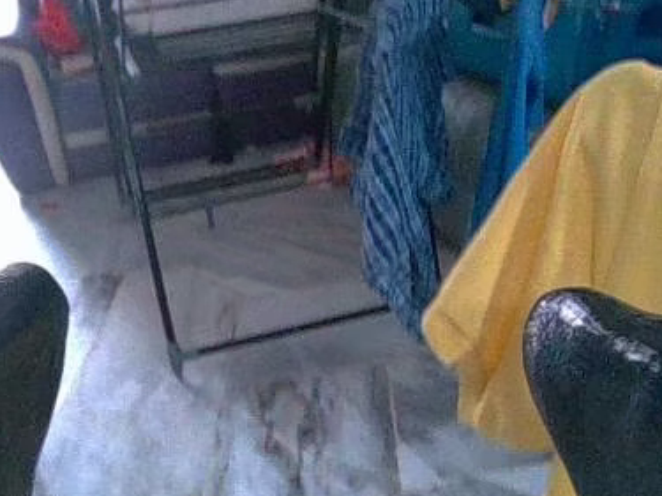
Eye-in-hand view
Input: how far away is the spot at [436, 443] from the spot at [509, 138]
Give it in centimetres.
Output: About 52.9 centimetres.
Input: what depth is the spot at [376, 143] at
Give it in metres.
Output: About 0.832 metres.
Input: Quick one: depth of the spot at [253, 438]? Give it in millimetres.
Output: About 1177 millimetres.
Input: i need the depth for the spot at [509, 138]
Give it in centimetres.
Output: About 86.6 centimetres.
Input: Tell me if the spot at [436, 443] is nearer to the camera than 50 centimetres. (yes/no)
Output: No.
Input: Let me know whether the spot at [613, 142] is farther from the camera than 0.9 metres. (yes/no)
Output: No.
